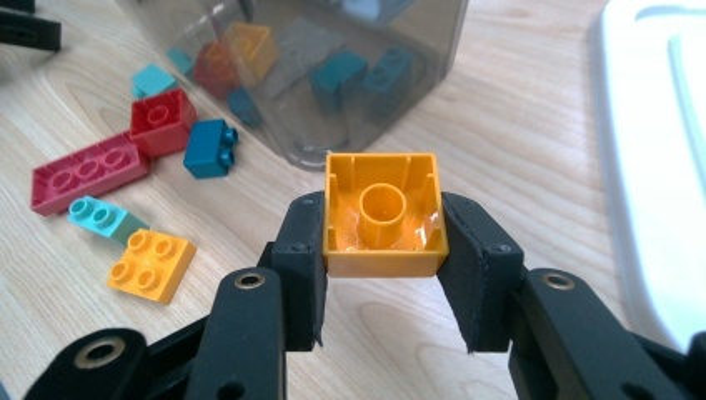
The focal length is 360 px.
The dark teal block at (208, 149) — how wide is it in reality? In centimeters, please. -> 2.6 cm.
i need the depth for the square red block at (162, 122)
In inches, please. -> 8.3 in.
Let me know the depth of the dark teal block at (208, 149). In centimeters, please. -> 20.1 cm.
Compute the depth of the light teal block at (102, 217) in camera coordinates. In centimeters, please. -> 18.2 cm.
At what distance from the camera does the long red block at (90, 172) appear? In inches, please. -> 8.6 in.
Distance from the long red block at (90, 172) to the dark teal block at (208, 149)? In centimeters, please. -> 8.1 cm.
